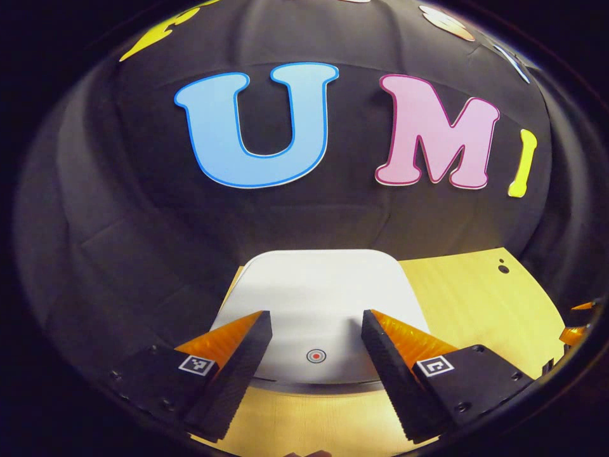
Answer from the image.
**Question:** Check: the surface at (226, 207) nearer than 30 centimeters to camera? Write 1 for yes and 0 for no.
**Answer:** 0

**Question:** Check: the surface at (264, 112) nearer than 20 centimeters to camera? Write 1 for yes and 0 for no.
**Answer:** 0

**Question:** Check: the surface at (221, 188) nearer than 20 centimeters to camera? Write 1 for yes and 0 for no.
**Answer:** 0

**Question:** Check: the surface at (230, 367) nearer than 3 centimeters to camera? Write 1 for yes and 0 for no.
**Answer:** 0

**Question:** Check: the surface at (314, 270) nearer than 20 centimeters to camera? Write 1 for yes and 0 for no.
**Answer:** 0

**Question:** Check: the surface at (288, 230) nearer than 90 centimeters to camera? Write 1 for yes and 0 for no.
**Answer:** 1

